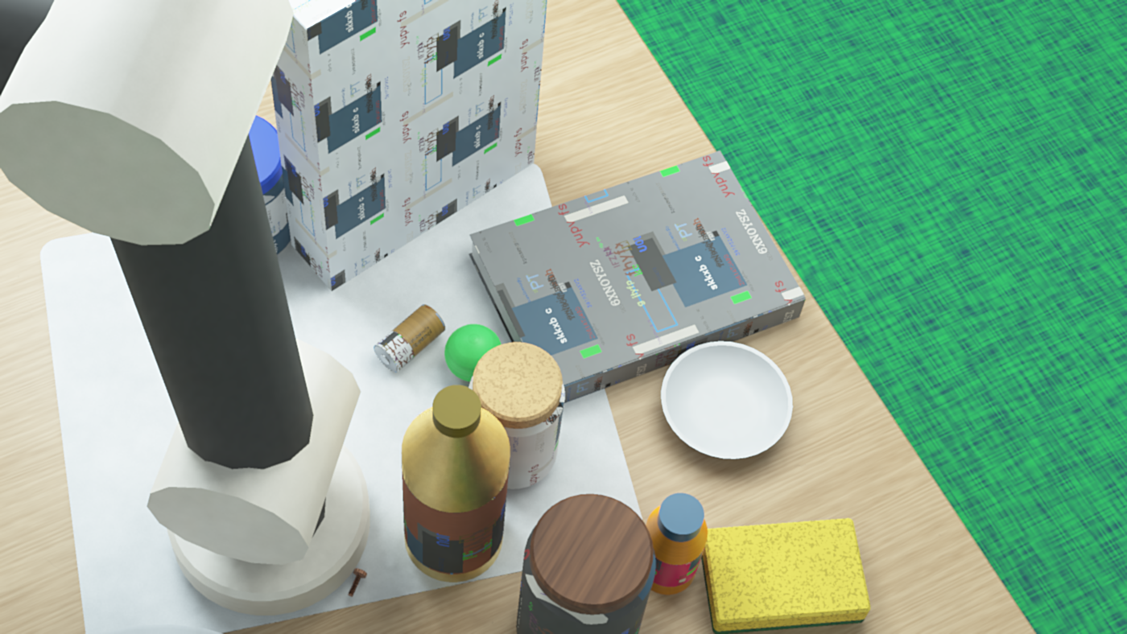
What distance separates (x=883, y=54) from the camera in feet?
8.359

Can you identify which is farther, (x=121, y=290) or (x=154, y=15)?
(x=121, y=290)

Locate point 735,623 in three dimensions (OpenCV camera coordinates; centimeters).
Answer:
(11.7, 21.0, 121.8)

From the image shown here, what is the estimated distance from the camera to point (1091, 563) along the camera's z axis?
2167mm

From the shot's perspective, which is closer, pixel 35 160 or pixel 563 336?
pixel 35 160

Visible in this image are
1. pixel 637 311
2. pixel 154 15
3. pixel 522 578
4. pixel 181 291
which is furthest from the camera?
pixel 637 311

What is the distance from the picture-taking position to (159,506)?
111.7cm

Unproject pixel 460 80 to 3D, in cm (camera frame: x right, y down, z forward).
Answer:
(-7.2, -16.7, 125.2)

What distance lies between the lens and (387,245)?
1.359m

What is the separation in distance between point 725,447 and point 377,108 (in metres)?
0.353

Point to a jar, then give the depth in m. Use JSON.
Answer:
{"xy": [523, 406], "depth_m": 1.190}

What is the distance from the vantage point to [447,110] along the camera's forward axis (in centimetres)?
127.1

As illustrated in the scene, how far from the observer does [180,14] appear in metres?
0.784

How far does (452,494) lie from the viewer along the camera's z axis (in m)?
1.119

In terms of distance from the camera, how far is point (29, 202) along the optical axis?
137.7 cm

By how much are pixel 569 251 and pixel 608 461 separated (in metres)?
0.167

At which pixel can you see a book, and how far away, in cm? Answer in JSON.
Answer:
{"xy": [637, 274], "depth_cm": 134.4}

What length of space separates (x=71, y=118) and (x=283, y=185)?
54.3 cm

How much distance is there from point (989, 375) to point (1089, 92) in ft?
1.658
